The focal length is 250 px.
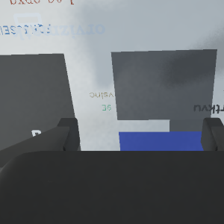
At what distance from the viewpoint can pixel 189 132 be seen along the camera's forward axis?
15.8 cm

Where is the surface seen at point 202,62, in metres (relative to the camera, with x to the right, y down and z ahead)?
(0.050, -0.028, 0.134)

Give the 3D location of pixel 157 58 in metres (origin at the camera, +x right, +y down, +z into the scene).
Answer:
(0.026, -0.030, 0.137)

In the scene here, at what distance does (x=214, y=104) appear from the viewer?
5.74 inches

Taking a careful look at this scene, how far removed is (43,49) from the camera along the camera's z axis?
0.145 meters

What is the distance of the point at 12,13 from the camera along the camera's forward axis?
138 millimetres

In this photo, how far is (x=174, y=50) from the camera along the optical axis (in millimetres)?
133

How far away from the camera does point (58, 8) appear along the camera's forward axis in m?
0.132

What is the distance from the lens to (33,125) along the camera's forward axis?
0.173 m

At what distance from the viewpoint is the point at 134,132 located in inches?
6.46

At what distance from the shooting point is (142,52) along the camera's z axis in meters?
0.137
